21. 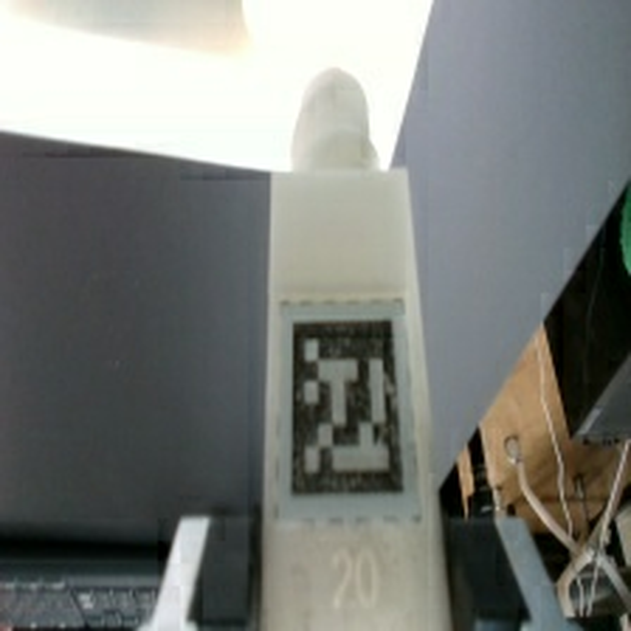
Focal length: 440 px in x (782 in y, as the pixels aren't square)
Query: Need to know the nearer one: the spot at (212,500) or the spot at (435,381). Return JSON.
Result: {"estimate": "spot at (435,381)"}
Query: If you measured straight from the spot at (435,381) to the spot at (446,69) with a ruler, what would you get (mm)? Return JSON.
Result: {"estimate_mm": 165}
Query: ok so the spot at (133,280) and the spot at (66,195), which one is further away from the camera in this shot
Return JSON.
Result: {"estimate": "spot at (133,280)"}
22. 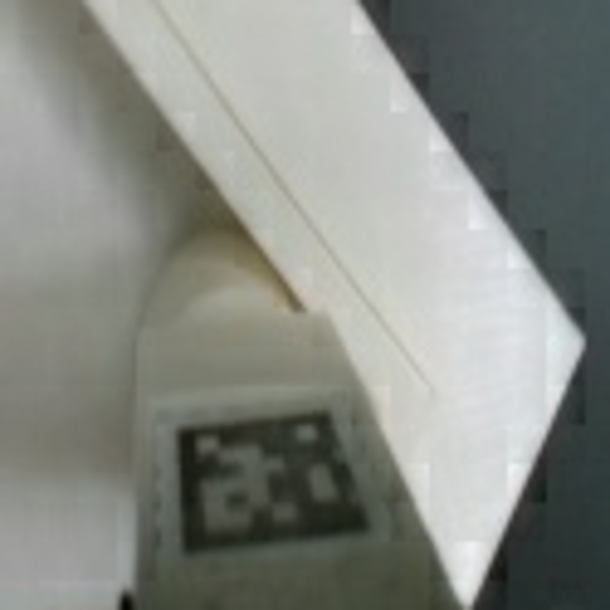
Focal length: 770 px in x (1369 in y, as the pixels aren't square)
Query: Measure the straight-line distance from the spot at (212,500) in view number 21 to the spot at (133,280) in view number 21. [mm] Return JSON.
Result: {"estimate_mm": 193}
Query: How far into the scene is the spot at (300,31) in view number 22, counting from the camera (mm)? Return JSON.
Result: {"estimate_mm": 122}
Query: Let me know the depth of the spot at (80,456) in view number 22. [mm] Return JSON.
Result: {"estimate_mm": 153}
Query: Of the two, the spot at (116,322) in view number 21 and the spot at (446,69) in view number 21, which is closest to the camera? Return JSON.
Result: {"estimate": "spot at (446,69) in view number 21"}
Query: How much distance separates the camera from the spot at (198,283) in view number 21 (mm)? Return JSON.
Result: {"estimate_mm": 259}
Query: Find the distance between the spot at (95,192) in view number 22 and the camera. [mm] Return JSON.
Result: {"estimate_mm": 146}
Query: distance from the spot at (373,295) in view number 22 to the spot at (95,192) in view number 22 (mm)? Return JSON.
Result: {"estimate_mm": 55}
